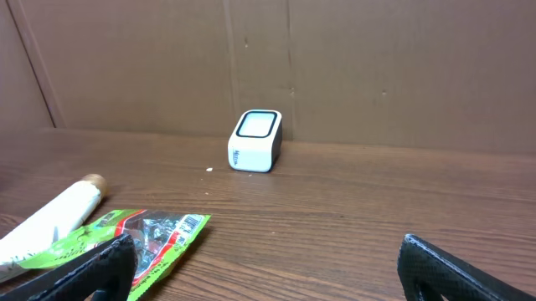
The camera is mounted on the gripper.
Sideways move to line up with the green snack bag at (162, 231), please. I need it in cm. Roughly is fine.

Left 13 centimeters

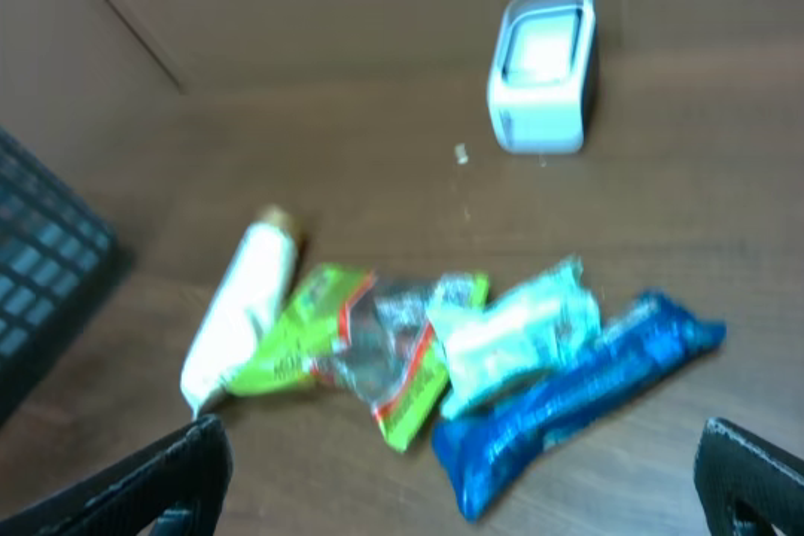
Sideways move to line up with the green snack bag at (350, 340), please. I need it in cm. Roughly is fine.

Left 9 centimeters

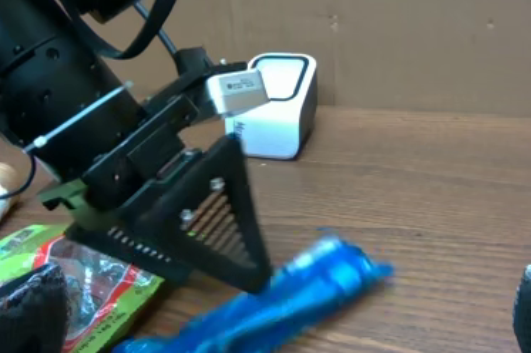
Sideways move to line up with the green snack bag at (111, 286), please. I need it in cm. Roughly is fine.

Left 13 centimeters

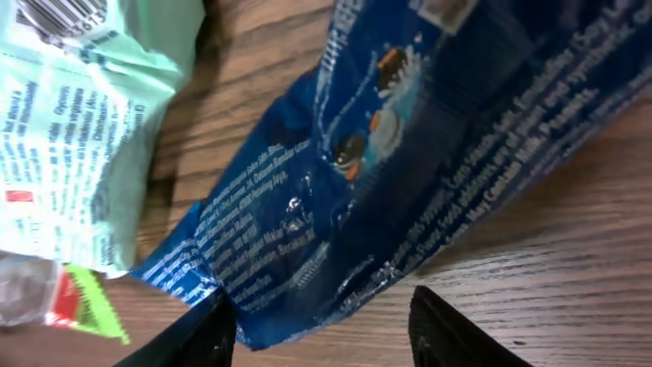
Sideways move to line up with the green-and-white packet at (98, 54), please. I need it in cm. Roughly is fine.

Left 5 centimeters

